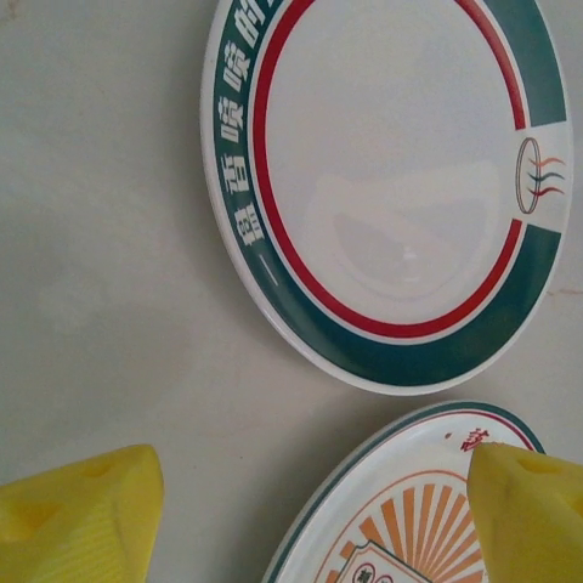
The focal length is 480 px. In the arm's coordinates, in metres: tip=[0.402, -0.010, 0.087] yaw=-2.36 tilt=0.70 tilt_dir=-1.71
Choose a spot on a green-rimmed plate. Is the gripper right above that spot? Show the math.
Green-rimmed plate: pixel (388, 145)
Where the gripper would land: (193, 393)
Gap right in the image ~ 0.079 m
Gap up in the image ~ 0.087 m
Image right, in the arm's axes = (cos(yaw), sin(yaw)) = (cos(-2.36), sin(-2.36)) = (-0.710, -0.704)
Image up, in the arm's axes = (-sin(yaw), cos(yaw)) = (0.704, -0.710)
Move = gap right * image right + gap up * image up = 0.079 * (-0.710, -0.704) + 0.087 * (0.704, -0.710) = (0.005, -0.117) m
Target = tip + move = (0.402, -0.010) + (0.005, -0.117) = (0.407, -0.127) m
Distance to move = sqrt(0.005**2 + (-0.117)**2) = 0.117 m
Lined up (within 0.02 m)? 0.117 >= 0.02, so no
